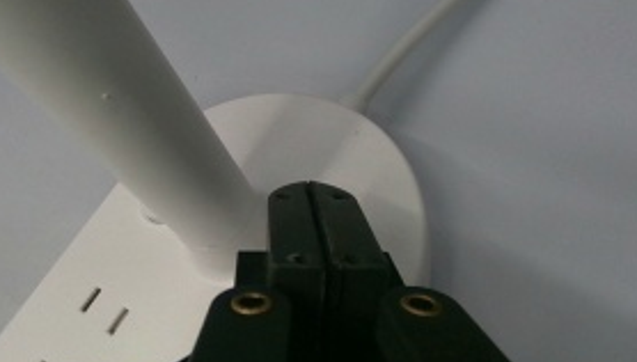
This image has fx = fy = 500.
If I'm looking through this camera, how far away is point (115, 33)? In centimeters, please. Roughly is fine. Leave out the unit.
7
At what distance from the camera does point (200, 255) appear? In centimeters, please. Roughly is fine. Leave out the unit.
11
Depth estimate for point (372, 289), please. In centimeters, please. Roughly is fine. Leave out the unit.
7
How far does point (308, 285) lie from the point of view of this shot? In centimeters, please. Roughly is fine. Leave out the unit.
7
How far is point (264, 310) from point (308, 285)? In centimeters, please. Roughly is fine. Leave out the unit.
1
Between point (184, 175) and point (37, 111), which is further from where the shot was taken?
point (37, 111)
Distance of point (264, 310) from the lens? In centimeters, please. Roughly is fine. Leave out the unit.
7
